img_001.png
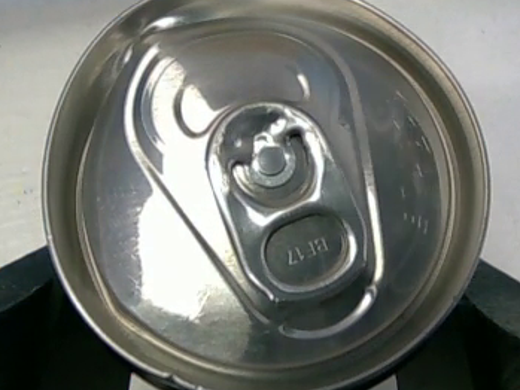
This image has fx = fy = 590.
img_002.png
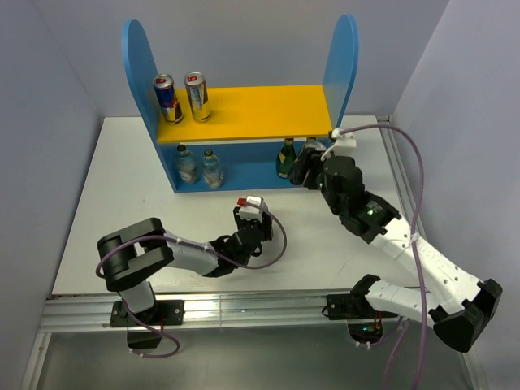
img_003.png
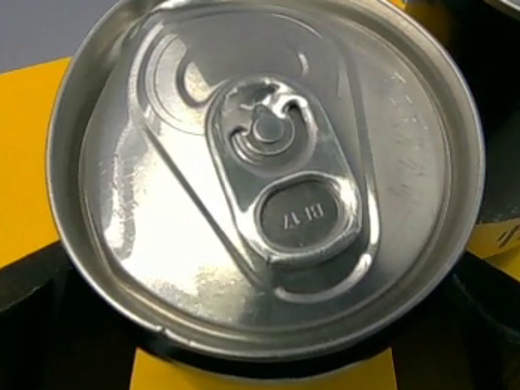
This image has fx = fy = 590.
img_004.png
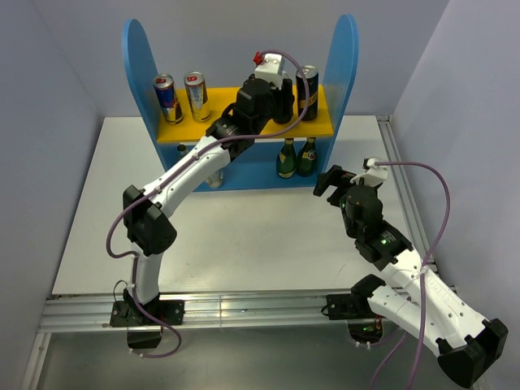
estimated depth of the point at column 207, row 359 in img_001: 7.9cm
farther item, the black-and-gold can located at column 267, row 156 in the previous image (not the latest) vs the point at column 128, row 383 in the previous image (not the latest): the point at column 128, row 383 in the previous image (not the latest)
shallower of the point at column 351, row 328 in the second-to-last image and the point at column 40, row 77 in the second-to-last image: the point at column 351, row 328 in the second-to-last image
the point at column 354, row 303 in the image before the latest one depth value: 8.6cm
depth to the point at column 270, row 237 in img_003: 8.8cm
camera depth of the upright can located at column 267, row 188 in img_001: 8.5cm
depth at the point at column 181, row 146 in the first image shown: 8.8cm
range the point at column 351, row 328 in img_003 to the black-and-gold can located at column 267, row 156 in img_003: 2.9cm
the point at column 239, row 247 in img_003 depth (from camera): 8.9cm
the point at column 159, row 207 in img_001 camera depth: 8.7cm
